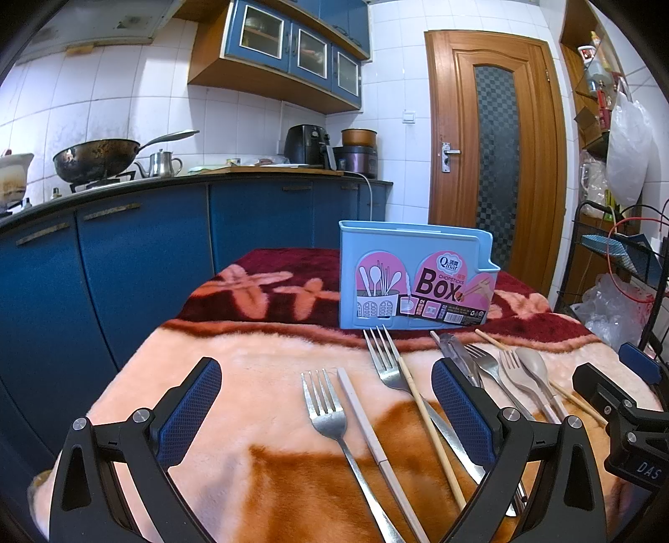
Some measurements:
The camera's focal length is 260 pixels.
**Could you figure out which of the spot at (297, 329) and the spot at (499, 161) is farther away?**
the spot at (499, 161)

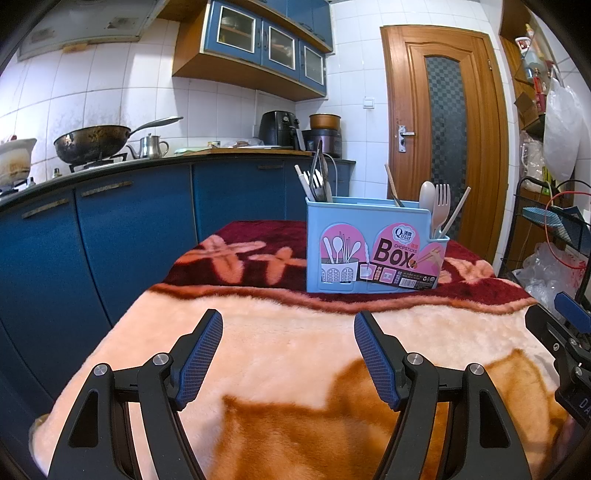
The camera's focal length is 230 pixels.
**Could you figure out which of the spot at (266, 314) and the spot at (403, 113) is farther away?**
the spot at (403, 113)

